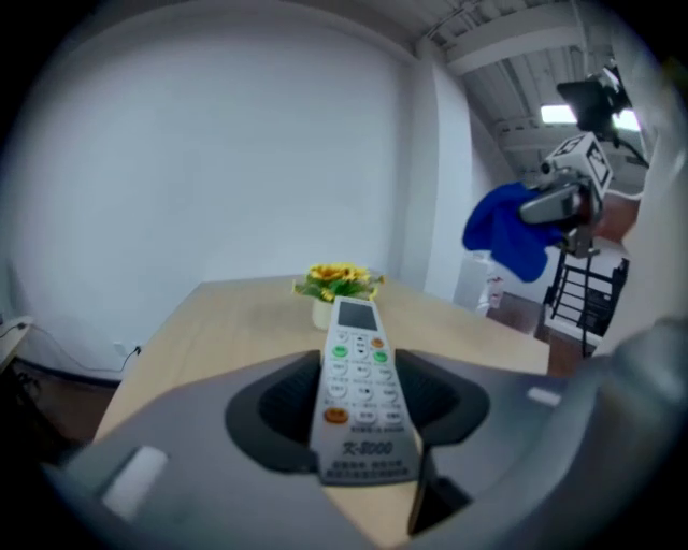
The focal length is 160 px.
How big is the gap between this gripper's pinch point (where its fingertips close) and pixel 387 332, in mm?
312

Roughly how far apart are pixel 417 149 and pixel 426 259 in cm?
75.5

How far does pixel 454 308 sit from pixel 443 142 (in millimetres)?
1021

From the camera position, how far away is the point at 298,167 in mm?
702

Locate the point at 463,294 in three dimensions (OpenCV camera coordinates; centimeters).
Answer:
(109.7, 20.1, 130.2)

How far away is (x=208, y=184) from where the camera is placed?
0.54 meters

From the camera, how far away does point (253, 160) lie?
604 mm

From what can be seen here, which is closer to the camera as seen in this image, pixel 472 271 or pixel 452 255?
pixel 452 255

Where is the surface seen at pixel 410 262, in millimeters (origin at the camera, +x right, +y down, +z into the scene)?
(446, -73, 1072)

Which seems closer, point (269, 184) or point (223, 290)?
point (223, 290)

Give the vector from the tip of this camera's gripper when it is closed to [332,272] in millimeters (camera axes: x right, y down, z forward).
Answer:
(-39, -56, 281)

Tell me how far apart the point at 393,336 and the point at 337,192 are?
2.495 feet

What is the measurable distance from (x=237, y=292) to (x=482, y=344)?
809mm

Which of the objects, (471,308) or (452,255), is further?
(471,308)

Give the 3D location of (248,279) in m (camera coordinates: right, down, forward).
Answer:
(-0.469, 0.032, 0.720)

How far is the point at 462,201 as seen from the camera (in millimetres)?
966

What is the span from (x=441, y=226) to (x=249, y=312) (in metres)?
1.10

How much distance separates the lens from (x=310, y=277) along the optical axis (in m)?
0.38

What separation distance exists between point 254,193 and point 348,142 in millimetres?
583

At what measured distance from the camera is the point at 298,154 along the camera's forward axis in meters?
0.68

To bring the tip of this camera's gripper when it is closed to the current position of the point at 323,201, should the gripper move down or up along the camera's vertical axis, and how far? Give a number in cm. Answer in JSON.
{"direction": "up", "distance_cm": 43.1}

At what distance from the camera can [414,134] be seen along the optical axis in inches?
34.50

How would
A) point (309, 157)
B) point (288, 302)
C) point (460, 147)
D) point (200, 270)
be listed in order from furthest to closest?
point (460, 147) > point (309, 157) > point (200, 270) > point (288, 302)

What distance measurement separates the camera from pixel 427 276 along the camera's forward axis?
0.97m

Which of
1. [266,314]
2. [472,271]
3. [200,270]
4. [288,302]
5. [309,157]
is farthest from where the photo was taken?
[472,271]

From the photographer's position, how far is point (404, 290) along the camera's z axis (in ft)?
2.25

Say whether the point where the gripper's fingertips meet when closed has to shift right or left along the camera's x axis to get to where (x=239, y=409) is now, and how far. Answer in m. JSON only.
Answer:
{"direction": "left", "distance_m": 0.049}
